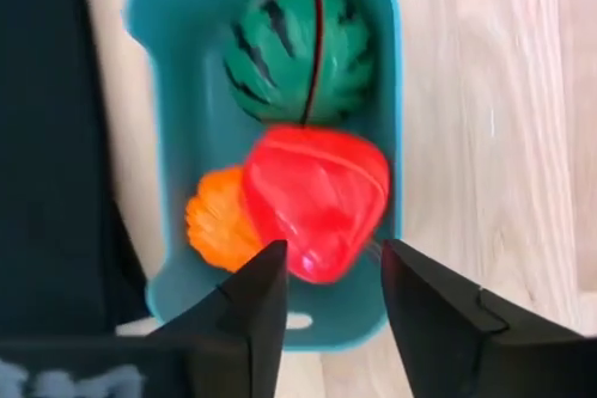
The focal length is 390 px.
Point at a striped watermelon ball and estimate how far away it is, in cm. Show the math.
Location: (298, 60)
Edge pixels: (224, 54), (373, 54)
Apparent size = 373 - 224 = 149 px
Real size ≈ 5.9 cm
Distance = focal length · real size / apparent size = 390 · 5.9 / 149 = 15.4 cm
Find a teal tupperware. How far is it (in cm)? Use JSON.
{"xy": [183, 7], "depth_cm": 16.2}
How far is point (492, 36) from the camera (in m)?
0.19
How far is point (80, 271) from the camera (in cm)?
20.4
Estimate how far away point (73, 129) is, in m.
0.20
